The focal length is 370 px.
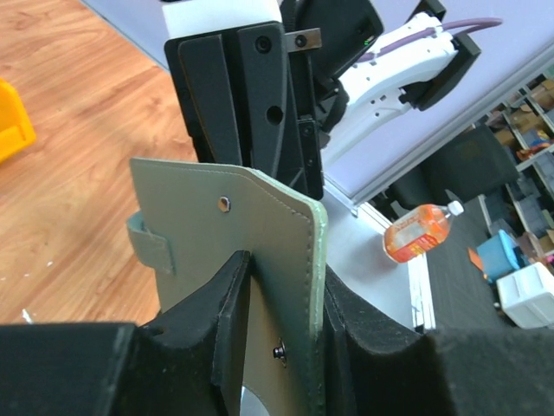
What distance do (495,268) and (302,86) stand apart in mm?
4072

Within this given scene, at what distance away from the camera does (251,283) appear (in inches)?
4.18

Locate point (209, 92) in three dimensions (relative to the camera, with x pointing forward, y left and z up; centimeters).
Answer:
(17.4, 3.1, 5.4)

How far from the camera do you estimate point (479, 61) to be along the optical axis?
0.710 meters

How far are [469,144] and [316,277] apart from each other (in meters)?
2.776

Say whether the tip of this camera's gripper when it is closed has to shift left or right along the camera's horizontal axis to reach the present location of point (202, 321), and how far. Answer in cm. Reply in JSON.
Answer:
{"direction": "left", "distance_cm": 1.8}

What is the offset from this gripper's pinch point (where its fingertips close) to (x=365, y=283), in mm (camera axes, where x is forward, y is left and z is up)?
(657, -190, -145)

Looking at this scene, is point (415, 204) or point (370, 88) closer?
point (370, 88)

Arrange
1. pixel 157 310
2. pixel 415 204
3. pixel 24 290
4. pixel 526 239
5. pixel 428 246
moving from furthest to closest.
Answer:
pixel 526 239 → pixel 415 204 → pixel 428 246 → pixel 157 310 → pixel 24 290

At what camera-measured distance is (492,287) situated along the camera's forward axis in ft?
11.794

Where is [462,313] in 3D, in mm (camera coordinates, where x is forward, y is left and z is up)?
(2885, -1462, -828)

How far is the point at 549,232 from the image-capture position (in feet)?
12.802

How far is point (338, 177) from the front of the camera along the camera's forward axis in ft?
3.103

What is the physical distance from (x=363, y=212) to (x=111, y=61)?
2.186 ft

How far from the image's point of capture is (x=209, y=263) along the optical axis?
174 mm

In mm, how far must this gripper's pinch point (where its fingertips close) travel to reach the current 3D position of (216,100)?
81

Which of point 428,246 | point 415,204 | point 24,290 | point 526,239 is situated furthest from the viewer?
point 526,239

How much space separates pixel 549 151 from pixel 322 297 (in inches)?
216.92

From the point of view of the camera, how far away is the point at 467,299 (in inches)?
121.41

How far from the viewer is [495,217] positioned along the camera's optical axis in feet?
15.072

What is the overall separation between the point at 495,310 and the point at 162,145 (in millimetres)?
3620

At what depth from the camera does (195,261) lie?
18.5cm

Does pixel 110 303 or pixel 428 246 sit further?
pixel 428 246

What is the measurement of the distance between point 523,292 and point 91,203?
12.059 feet

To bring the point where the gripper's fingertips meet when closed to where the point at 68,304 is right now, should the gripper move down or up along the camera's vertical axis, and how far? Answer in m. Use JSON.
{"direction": "down", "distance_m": 0.088}

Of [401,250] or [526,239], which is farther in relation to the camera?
[526,239]

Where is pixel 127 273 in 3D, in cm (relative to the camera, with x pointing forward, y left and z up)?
(48.3, 19.2, -8.4)
